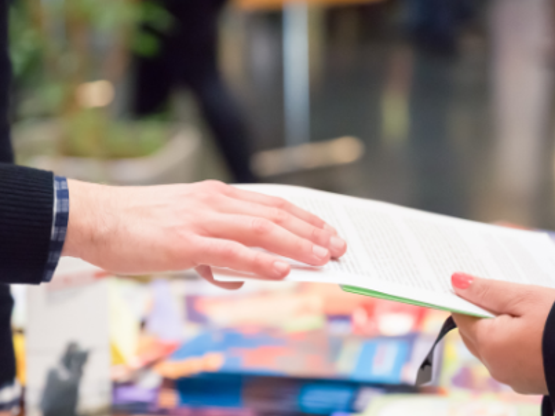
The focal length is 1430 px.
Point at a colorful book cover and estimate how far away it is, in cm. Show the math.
Pixel: (292, 356)
Endpoints: (160, 364), (408, 358)
Size in pixels = sqrt((408 - 160)^2 + (364 - 358)^2) = 248 px
Real size ≈ 26.8 cm
Distance from the camera = focal length * real size / size in pixels = 1430 * 26.8 / 248 = 154.5 cm
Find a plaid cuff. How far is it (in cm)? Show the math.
Pixel: (58, 227)
Endpoints: (50, 280), (64, 178)
Size in pixels = sqrt((64 - 50)^2 + (280 - 178)^2) = 103 px
Real size ≈ 8.1 cm
Distance from the camera = focal length * real size / size in pixels = 1430 * 8.1 / 103 = 112.5 cm
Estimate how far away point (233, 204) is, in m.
1.16
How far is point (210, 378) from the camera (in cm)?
150.9
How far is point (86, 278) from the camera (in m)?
1.45
